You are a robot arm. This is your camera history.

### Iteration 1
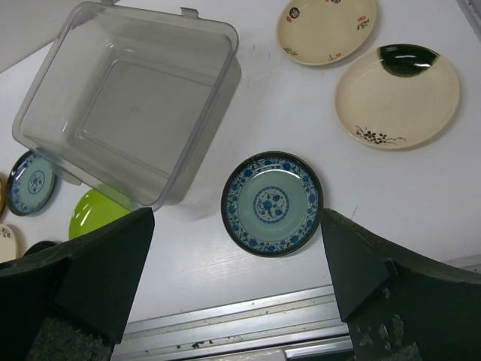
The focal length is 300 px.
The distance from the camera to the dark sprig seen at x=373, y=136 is 40.1 centimeters.

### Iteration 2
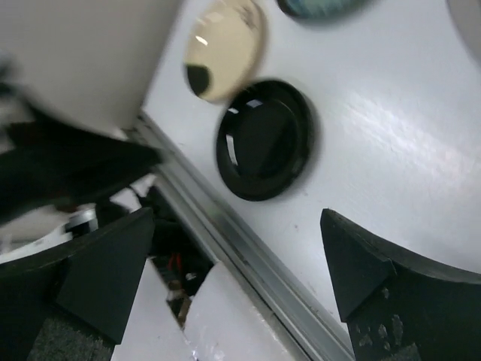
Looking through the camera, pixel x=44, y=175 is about 20.9 centimeters away.
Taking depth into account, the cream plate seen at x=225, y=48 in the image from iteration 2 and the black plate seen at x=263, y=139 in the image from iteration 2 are 16.6 centimeters apart.

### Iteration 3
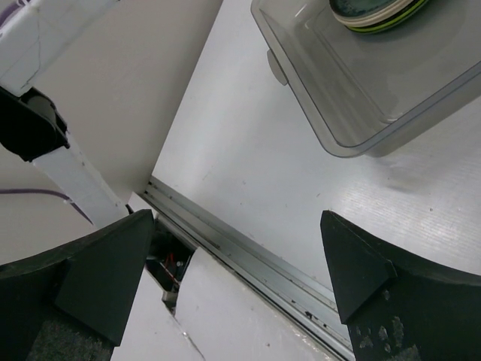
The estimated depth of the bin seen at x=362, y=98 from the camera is 42.0 centimeters.

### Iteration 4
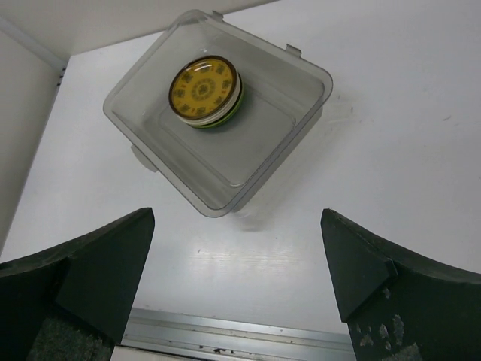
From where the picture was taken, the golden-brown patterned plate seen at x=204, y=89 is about 60.7 centimeters away.
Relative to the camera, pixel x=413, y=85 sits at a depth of 50.7 centimeters.
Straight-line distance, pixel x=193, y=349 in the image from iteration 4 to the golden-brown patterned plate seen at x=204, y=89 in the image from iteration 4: 48.2 centimeters.
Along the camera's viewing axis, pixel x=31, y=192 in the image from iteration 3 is 72.1 centimeters out.
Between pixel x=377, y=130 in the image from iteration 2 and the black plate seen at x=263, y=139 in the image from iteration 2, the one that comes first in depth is pixel x=377, y=130 in the image from iteration 2.
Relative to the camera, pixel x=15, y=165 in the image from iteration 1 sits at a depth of 65.8 centimeters.
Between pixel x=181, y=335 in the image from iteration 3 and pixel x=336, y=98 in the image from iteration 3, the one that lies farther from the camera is pixel x=181, y=335 in the image from iteration 3.
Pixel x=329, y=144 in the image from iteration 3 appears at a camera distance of 33.4 centimeters.
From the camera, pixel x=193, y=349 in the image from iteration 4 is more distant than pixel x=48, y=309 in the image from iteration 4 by 41.6 centimeters.
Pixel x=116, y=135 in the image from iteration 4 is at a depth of 72.0 centimeters.
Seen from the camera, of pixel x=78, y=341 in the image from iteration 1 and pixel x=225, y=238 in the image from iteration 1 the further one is pixel x=225, y=238 in the image from iteration 1.
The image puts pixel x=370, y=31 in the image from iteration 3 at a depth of 41.8 centimeters.
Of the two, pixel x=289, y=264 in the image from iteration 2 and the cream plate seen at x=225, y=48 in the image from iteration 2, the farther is the cream plate seen at x=225, y=48 in the image from iteration 2.
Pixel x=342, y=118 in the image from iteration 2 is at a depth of 30.8 centimeters.
